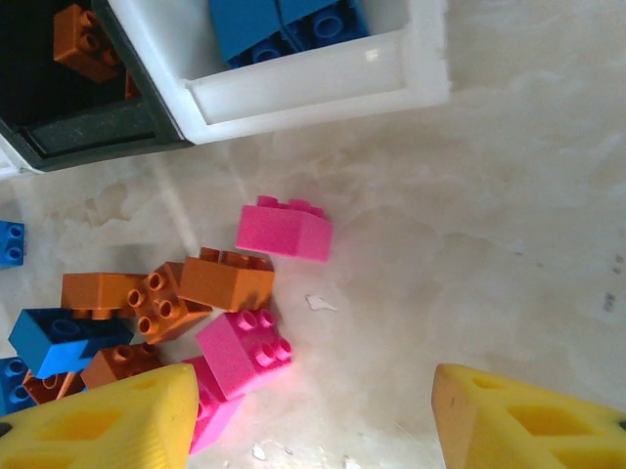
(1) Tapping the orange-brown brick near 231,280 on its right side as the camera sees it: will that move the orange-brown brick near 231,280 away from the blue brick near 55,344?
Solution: no
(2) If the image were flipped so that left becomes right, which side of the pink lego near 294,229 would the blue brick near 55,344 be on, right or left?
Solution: right
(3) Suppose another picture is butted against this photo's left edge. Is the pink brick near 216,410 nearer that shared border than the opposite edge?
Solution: yes
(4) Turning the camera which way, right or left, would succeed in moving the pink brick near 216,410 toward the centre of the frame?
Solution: left
